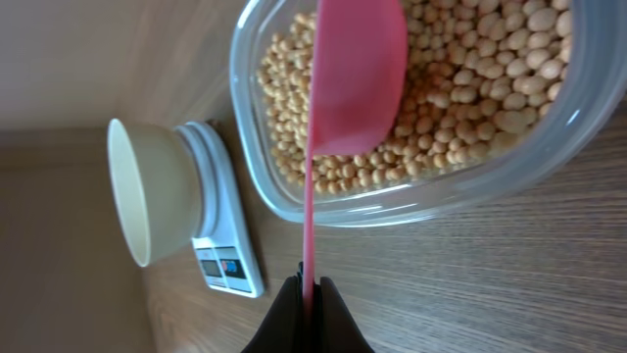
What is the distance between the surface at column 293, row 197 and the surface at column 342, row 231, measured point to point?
8.9 cm
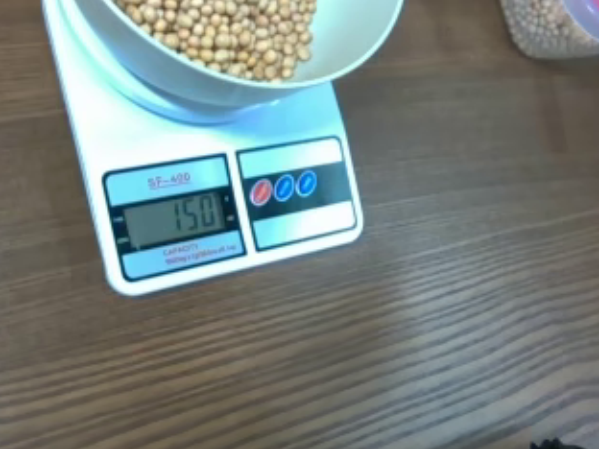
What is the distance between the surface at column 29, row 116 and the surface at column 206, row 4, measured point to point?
10.5 cm
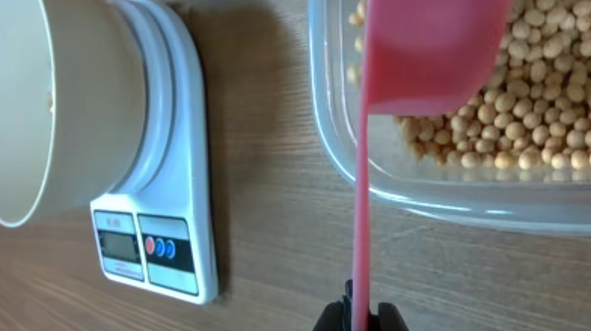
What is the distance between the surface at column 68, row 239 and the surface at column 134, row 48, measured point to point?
29.1 cm
